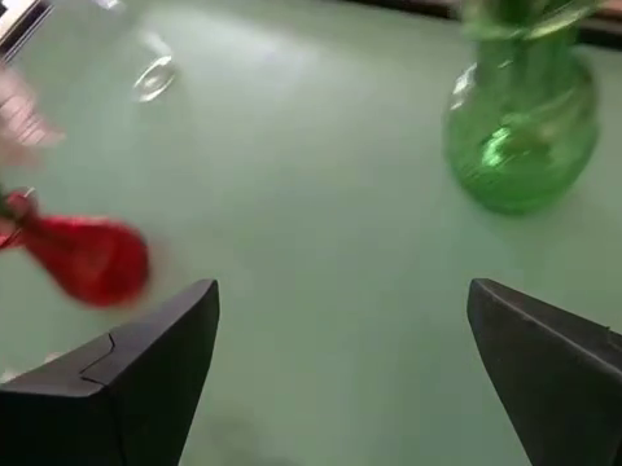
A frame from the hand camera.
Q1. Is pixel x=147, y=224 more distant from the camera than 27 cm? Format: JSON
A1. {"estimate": true}

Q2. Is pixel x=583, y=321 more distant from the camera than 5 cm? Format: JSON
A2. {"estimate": true}

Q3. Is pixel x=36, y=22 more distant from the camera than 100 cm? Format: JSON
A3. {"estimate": false}

